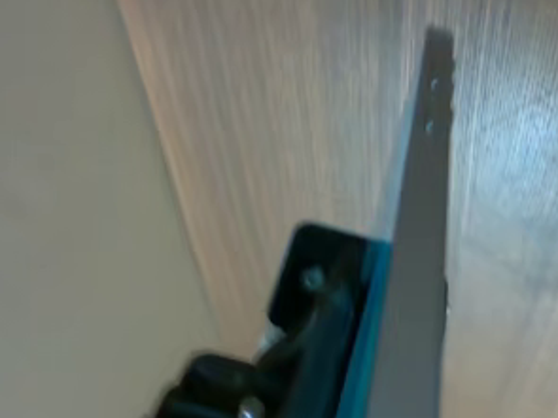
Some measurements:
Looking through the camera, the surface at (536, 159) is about 277 mm away.
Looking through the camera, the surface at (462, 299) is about 384 mm away.
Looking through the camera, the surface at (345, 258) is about 216 mm away.
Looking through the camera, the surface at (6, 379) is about 533 mm away.
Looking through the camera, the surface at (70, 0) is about 435 mm away.
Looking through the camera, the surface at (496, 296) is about 357 mm away.
